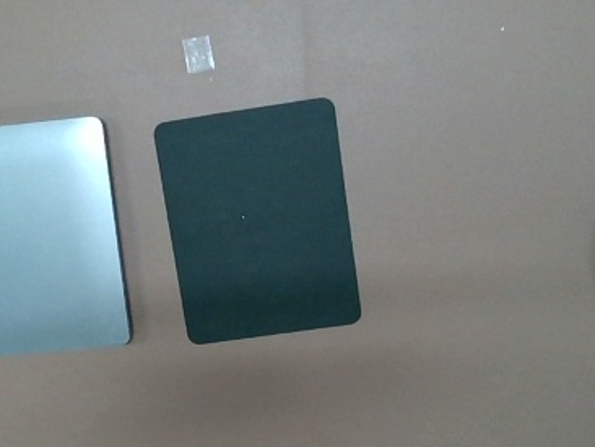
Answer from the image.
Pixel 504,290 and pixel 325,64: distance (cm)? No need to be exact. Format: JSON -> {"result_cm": 26}
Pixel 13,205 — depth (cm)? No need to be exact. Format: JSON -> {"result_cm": 56}
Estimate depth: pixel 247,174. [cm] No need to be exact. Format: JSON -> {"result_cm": 57}
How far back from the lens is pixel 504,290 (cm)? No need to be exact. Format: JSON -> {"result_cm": 59}
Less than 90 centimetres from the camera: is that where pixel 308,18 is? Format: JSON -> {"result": true}
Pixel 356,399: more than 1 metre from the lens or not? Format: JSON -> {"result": false}
